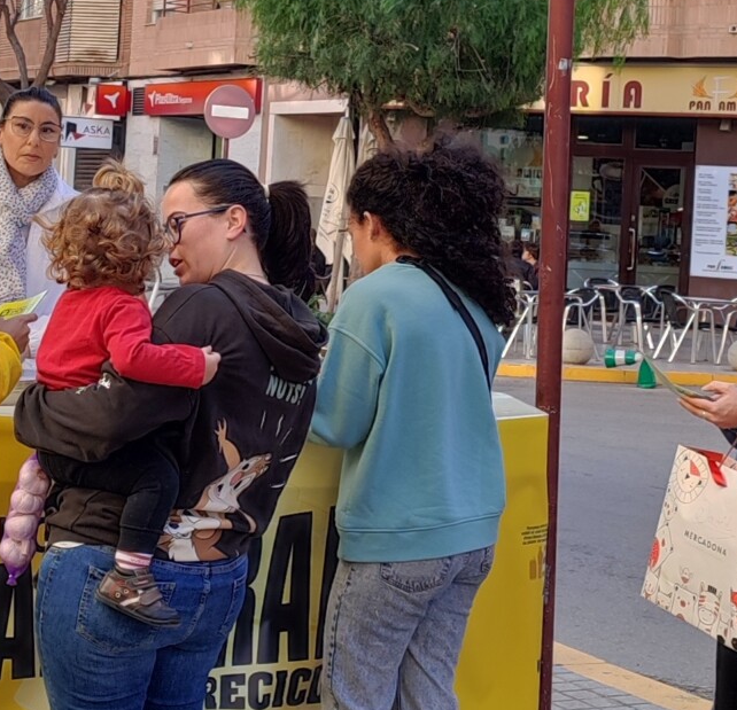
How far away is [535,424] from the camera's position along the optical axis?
16.3ft

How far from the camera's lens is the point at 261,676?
4.54 m

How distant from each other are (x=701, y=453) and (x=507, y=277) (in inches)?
23.9

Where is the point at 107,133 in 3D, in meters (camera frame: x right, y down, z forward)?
(-4.30, -3.65, 30.57)

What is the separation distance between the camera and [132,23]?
39394mm

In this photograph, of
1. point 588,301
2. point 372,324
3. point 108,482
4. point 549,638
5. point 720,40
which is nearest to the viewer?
point 108,482

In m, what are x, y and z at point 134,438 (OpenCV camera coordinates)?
(-0.43, 0.16, 3.43)

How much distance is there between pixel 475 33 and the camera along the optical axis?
26293 millimetres

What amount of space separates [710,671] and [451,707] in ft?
12.0

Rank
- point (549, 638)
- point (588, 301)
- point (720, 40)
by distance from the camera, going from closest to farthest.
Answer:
point (549, 638), point (588, 301), point (720, 40)

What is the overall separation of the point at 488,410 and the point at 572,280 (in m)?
27.6

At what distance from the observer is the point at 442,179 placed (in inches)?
168

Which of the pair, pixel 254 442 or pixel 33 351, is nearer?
pixel 254 442

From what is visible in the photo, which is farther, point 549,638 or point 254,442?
point 549,638

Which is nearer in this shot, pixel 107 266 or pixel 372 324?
pixel 107 266

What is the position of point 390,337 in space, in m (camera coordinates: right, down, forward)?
(0.05, -0.04, 4.18)

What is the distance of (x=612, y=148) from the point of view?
3189 cm

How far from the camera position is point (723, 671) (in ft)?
14.2

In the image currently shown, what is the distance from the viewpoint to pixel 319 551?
461cm

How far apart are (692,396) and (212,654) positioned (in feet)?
4.05

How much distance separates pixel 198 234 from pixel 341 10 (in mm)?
23007

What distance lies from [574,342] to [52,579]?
1864cm

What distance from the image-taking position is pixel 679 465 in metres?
4.27
